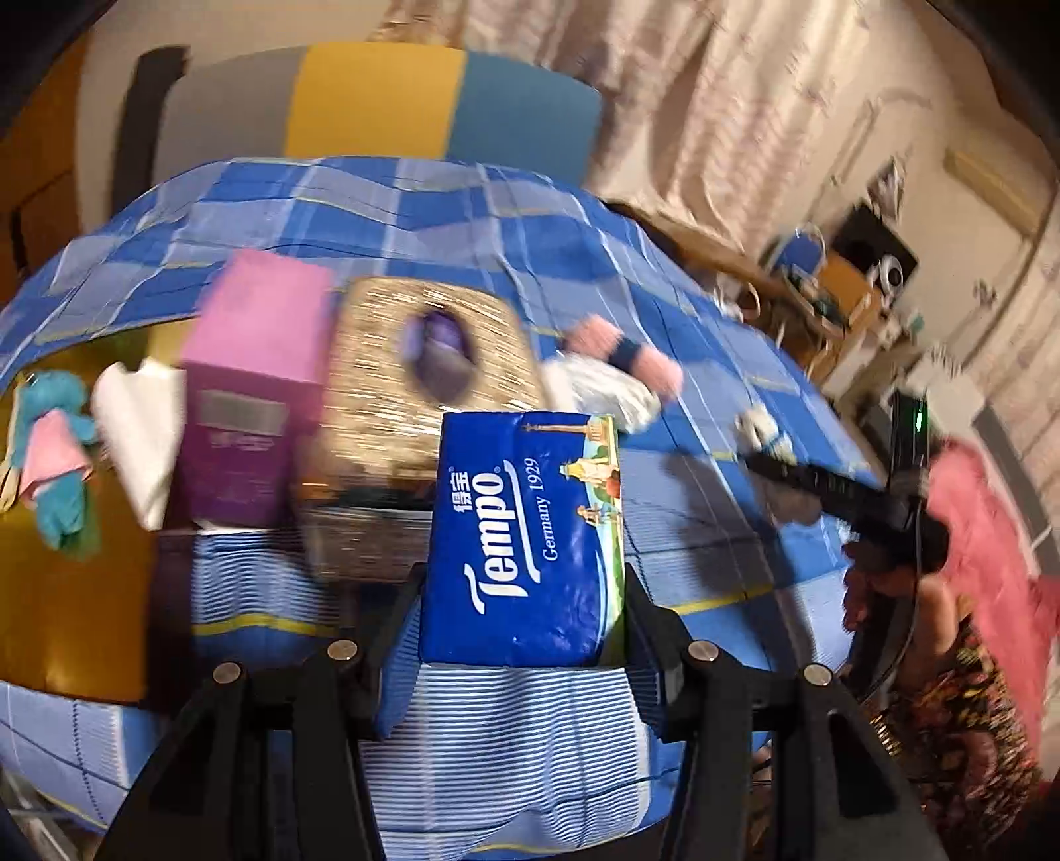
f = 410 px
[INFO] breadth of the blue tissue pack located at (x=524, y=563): 5 cm
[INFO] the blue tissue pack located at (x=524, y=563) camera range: 10 cm
